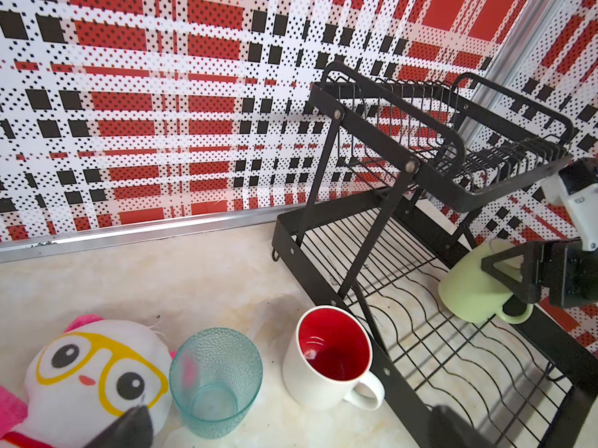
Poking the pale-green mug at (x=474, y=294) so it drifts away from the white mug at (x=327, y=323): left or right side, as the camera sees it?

left

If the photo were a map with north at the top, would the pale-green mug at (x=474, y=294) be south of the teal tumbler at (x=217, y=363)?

no

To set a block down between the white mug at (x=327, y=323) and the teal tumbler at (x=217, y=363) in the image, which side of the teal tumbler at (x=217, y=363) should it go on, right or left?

right

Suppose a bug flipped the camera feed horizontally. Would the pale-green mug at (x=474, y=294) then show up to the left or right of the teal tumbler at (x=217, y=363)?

left

